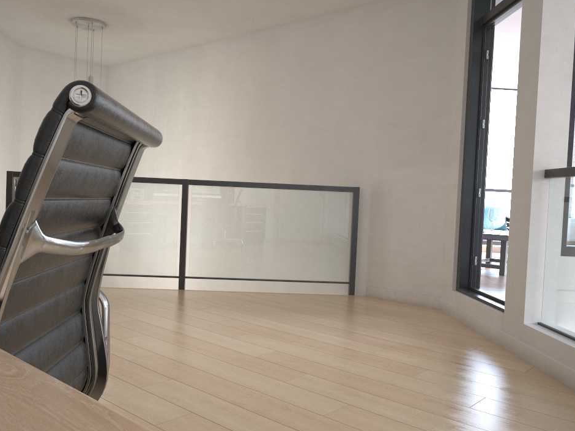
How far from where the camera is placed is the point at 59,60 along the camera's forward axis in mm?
7496

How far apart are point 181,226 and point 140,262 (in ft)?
1.63

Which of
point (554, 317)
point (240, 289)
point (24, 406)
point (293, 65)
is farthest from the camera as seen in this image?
point (240, 289)

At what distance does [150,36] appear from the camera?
638 centimetres

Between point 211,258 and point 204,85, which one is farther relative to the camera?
point 204,85

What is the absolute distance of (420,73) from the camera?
4676mm

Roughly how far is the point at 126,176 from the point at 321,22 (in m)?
4.76

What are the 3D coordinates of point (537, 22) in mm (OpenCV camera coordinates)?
(1448, -1120, 3143)

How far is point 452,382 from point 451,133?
2.41m

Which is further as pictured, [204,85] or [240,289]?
[204,85]

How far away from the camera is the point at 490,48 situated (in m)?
4.18

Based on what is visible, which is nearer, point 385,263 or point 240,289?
point 385,263

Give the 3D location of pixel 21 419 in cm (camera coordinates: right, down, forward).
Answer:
(-13, 10, 27)

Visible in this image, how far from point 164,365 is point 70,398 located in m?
2.56

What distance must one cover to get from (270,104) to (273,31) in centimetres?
78

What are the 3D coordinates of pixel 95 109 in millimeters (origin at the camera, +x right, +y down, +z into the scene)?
(-228, -126, 647)

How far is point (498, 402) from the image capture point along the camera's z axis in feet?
7.89

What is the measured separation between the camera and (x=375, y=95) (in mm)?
4972

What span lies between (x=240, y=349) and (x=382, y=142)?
2.59m

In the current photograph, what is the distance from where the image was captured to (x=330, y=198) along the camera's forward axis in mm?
4994

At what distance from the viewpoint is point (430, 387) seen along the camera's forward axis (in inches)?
101

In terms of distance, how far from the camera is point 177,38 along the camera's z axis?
21.0 feet

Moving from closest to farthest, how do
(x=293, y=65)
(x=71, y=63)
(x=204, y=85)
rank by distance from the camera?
1. (x=293, y=65)
2. (x=204, y=85)
3. (x=71, y=63)
